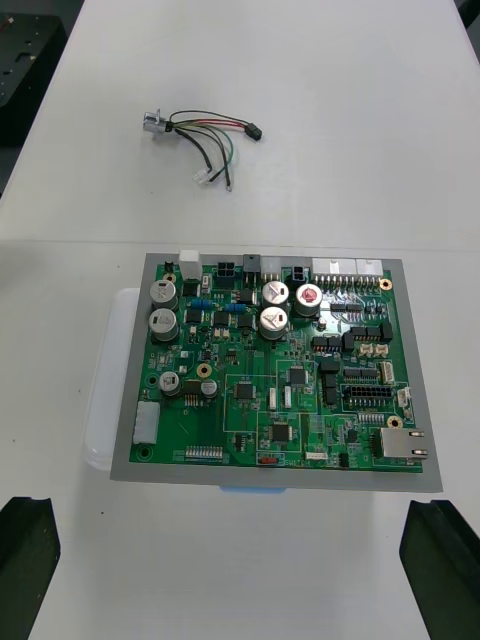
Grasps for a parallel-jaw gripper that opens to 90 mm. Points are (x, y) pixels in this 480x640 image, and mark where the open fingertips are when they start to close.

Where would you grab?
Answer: [[139, 120], [184, 133]]

